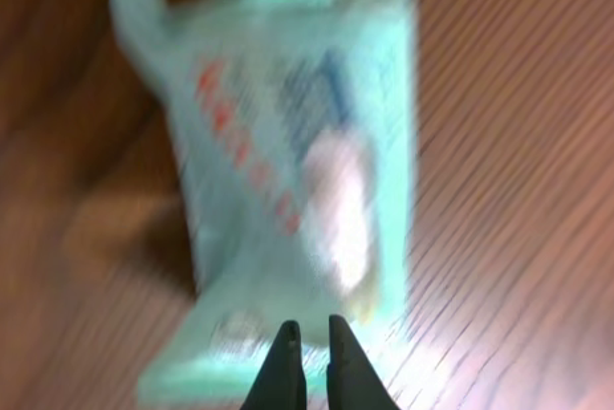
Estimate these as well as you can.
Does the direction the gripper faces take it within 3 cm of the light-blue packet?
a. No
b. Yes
a. No
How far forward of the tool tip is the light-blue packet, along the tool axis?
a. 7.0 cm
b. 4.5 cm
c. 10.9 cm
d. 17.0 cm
b. 4.5 cm
